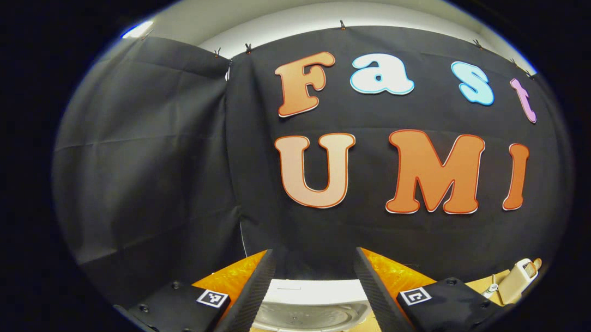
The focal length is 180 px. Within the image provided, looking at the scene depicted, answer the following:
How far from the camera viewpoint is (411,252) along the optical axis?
0.44m

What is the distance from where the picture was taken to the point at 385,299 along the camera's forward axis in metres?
0.06

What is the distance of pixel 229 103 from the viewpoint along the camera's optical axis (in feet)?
2.71

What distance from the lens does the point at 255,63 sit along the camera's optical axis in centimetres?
77.8

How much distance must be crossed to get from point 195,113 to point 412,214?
965mm

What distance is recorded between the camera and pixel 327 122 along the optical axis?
602 mm

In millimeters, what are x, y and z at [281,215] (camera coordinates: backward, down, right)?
(-781, 263, -68)

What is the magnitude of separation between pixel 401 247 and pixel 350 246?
199mm

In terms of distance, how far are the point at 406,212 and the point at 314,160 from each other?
1.269 ft

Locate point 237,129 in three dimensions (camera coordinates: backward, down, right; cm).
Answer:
(-81.7, -20.6, -28.7)

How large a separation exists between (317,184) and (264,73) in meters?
0.66

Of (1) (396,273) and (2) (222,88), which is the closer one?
(1) (396,273)

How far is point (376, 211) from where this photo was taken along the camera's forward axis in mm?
516

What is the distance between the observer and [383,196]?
0.50 meters

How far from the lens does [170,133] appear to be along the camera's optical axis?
548 mm

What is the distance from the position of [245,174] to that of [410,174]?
0.70 metres

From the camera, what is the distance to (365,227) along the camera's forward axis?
1.764 feet

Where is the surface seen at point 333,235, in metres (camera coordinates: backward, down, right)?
(-0.610, 0.304, 0.143)

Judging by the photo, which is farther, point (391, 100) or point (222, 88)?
point (222, 88)

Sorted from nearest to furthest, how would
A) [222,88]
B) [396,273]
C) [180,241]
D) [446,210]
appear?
[396,273]
[446,210]
[180,241]
[222,88]

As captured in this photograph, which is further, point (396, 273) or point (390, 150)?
point (390, 150)

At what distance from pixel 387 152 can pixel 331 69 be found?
0.43m

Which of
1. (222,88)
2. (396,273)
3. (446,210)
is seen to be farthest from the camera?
(222,88)
